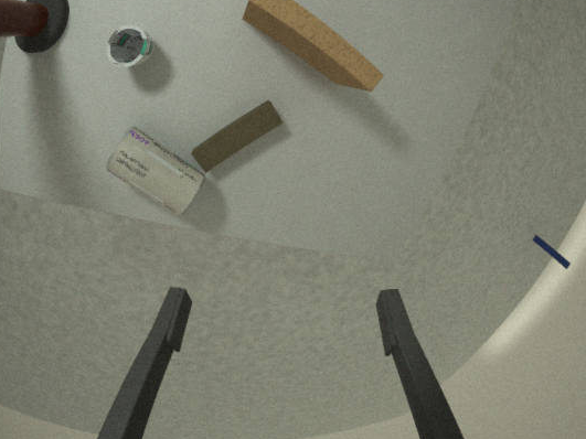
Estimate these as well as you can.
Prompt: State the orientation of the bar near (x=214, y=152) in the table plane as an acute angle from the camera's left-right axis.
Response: approximately 29°

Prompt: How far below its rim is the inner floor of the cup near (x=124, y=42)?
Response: approximately 48 mm

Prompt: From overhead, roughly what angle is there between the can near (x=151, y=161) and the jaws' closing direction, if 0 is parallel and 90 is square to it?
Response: approximately 44°

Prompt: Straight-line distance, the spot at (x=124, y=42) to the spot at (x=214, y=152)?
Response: approximately 193 mm

